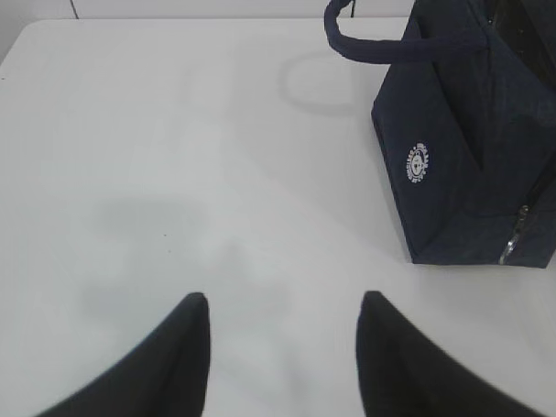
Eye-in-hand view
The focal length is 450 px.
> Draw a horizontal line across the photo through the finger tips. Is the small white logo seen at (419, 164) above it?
Yes.
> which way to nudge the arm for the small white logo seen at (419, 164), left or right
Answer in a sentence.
Relative to my fingers, the small white logo seen at (419, 164) is on my right.
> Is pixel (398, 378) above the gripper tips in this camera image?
No.
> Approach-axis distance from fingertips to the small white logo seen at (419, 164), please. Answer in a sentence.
Looking down the gripper's axis, the fingertips are behind the small white logo seen at (419, 164) by 289 mm.
